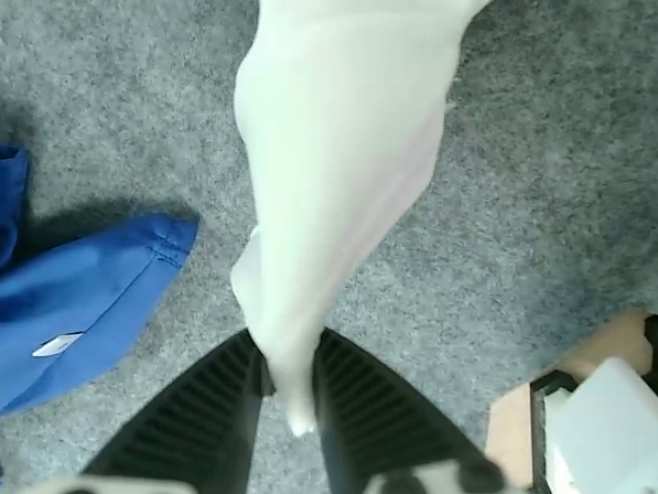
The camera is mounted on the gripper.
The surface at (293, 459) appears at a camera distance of 254 mm.
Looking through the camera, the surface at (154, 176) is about 209 mm away.
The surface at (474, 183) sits 199 mm from the camera.
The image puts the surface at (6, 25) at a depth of 193 mm.
